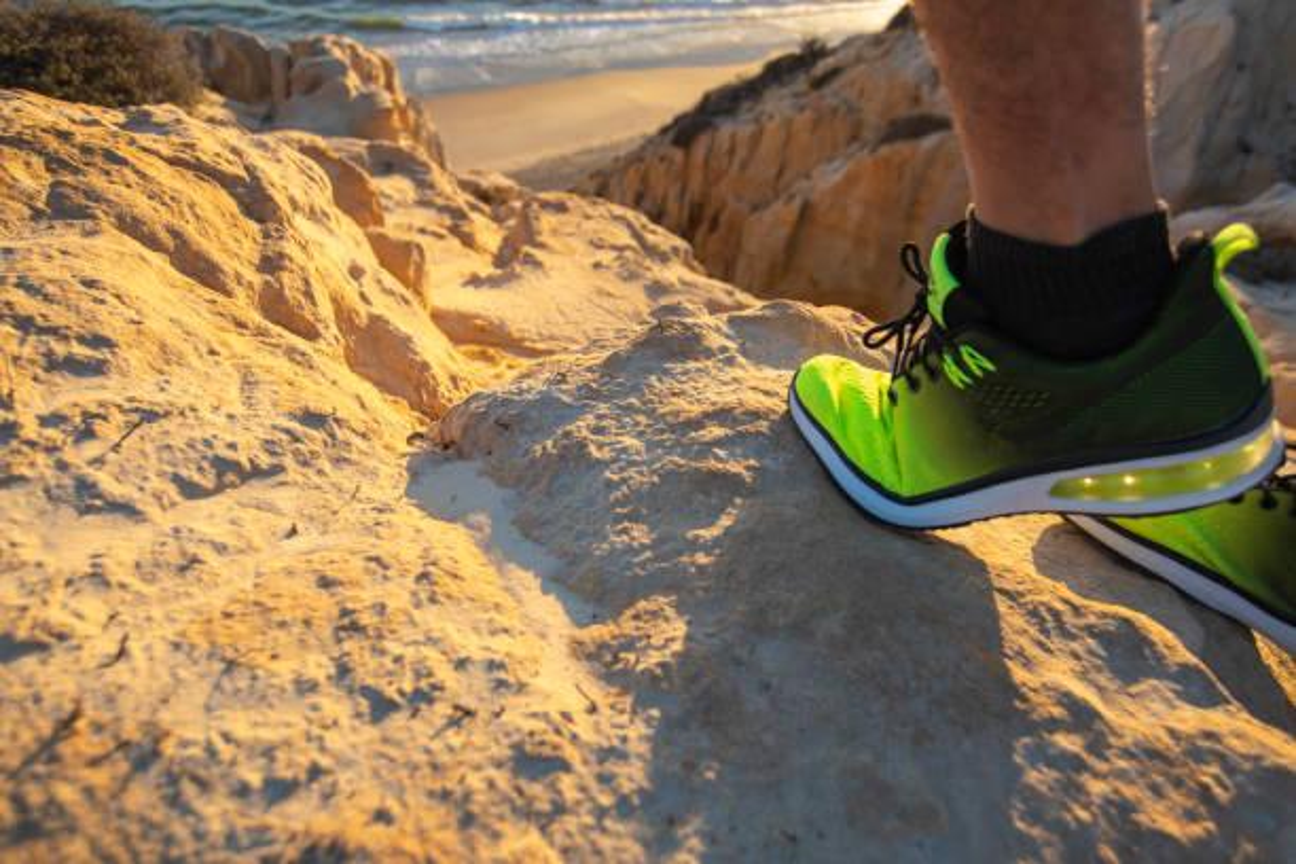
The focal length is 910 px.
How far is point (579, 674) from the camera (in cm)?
48.9
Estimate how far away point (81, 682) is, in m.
0.42
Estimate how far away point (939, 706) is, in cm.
47.4
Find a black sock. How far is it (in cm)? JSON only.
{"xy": [1074, 284], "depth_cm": 50.0}
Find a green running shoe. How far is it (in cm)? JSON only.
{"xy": [1047, 407], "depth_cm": 53.5}
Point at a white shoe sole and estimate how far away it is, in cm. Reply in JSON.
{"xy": [1042, 486], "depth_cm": 54.8}
